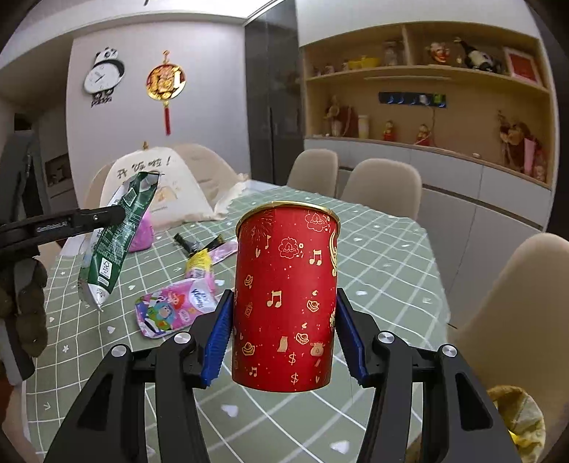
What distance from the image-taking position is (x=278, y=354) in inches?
3.28

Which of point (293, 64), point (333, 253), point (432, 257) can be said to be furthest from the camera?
point (293, 64)

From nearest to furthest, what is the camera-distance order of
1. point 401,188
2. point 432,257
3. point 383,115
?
point 432,257
point 401,188
point 383,115

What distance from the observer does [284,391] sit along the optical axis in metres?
0.078

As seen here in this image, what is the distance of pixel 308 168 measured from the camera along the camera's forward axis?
139.0 centimetres

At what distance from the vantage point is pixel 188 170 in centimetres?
60.6

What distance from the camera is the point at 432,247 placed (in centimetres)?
105.9

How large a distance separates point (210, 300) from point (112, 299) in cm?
20.3

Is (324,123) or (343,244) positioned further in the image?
(324,123)

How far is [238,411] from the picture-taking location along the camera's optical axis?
0.530 ft

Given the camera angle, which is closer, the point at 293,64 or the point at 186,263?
the point at 186,263

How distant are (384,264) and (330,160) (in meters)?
1.006

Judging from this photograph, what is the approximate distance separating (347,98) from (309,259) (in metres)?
1.803

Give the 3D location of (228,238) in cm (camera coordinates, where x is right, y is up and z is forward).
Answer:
(-12.7, -1.5, 50.3)

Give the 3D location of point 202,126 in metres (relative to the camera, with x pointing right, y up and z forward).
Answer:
(-0.786, 1.017, 1.900)

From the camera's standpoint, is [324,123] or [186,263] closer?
[186,263]

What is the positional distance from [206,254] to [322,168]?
1075 millimetres

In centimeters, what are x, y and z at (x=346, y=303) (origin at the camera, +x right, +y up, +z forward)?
(2.9, -3.4, 10.1)

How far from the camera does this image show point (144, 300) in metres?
0.260

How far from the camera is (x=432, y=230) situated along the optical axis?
1.039 meters

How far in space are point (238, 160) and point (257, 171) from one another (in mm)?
232

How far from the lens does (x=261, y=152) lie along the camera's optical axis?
211.7 centimetres

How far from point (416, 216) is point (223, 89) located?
206.8 centimetres
